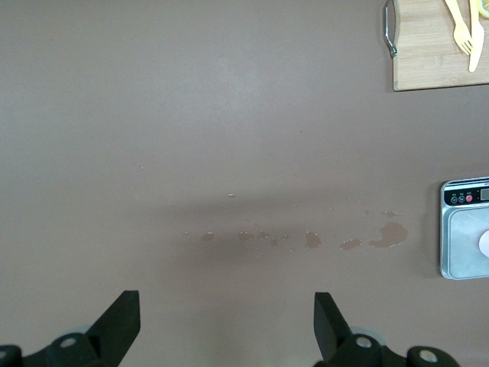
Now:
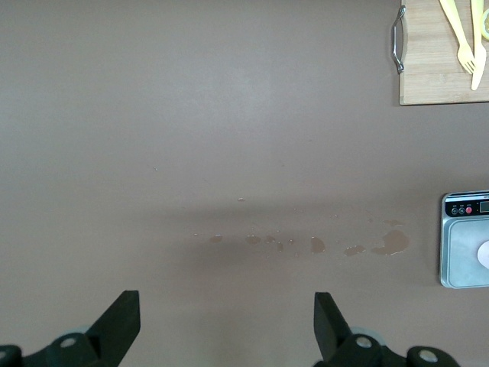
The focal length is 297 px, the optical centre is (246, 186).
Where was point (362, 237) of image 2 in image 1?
[359, 230]
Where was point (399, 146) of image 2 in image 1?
[394, 134]
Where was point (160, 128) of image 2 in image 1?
[144, 124]
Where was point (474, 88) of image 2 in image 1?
[471, 69]
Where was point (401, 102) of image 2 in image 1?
[395, 87]
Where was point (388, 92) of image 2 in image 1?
[381, 78]
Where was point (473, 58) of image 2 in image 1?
[470, 38]
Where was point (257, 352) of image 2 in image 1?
[254, 350]
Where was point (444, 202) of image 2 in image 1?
[443, 191]
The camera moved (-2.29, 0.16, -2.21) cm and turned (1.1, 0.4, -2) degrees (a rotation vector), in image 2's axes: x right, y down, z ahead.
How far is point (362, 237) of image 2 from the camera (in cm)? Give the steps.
In image 1: (359, 230)
Lens distortion: small
With the camera's turn undone = (359, 230) rotated by (-1.1, -0.4, 2) degrees = (355, 240)
Parallax in x = 355 - 362 = -7 px, too small to triangulate
Depth ~ 61.5 cm
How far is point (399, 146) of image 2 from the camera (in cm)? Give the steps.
In image 1: (394, 134)
Lens distortion: small
With the camera's turn undone = (394, 134) rotated by (-1.1, -0.4, 2) degrees = (393, 145)
Parallax in x = 393 - 399 = -6 px, too small to triangulate
Depth ~ 58.7 cm
